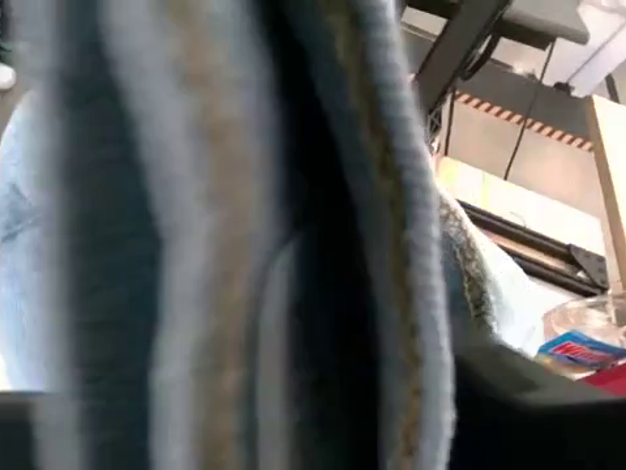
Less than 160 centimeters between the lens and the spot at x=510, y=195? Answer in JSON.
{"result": true}

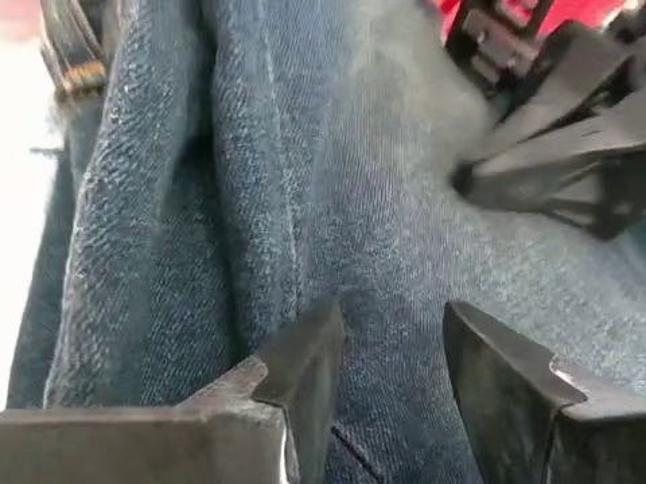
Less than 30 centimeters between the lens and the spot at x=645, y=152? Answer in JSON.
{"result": true}

